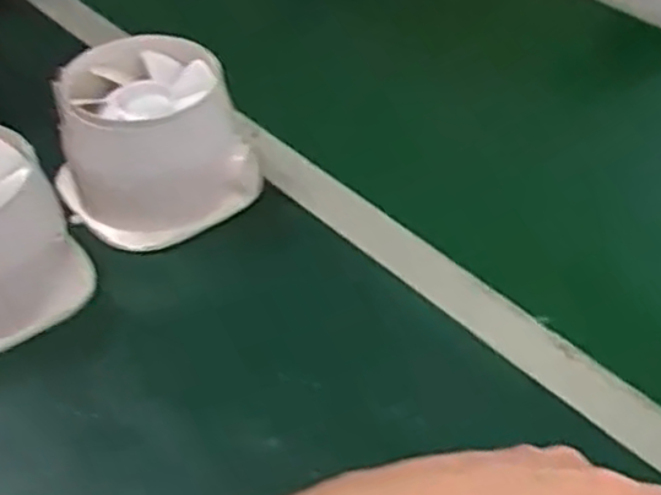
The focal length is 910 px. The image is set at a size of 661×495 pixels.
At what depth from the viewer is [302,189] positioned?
0.740m

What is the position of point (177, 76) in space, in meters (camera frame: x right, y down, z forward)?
(-0.122, -0.136, 0.720)

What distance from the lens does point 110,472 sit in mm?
585

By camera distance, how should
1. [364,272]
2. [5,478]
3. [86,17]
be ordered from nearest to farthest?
[5,478], [364,272], [86,17]

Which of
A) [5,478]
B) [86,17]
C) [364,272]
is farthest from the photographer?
[86,17]

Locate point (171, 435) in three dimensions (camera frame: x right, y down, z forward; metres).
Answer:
(-0.104, 0.123, 0.589)

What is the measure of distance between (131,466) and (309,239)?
220 millimetres

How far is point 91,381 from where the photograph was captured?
24.01 inches

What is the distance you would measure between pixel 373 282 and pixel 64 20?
53.2 centimetres

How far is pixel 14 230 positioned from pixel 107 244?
12.8 centimetres

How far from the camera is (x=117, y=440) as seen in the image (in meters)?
0.589

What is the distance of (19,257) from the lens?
570 millimetres

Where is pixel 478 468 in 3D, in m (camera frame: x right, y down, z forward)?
(0.054, 0.081, 0.335)

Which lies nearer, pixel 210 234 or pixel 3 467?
pixel 3 467

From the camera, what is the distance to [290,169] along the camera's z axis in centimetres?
74.7

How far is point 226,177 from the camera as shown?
0.691 m

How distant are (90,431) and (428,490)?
1.082ft

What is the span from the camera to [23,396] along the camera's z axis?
60.1cm

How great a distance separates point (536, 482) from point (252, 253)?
0.408 metres

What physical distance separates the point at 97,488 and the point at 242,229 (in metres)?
0.224

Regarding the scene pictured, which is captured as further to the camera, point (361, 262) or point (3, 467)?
point (361, 262)

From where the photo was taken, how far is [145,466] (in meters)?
0.587
